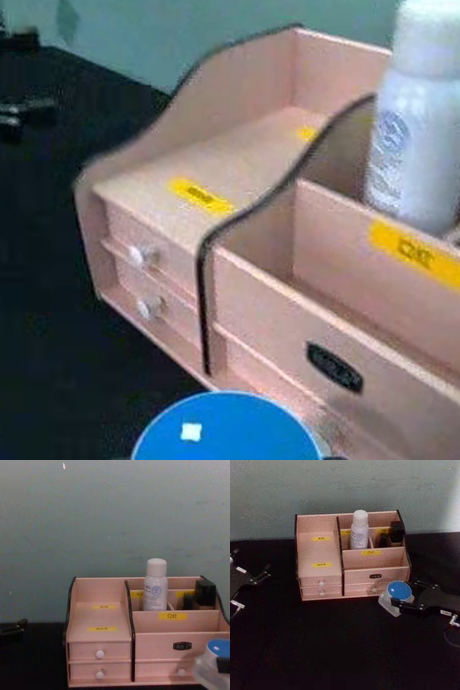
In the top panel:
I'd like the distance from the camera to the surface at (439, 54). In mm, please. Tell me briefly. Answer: 255 millimeters.
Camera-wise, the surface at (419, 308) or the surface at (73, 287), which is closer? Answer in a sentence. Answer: The closer one is the surface at (419, 308).
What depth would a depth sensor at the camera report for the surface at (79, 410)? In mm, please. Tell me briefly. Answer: About 328 millimeters.
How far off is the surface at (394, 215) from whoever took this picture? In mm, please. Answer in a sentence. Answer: I'd say 293 millimeters.
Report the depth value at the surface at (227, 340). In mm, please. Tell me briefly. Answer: Roughly 329 millimeters from the viewpoint.
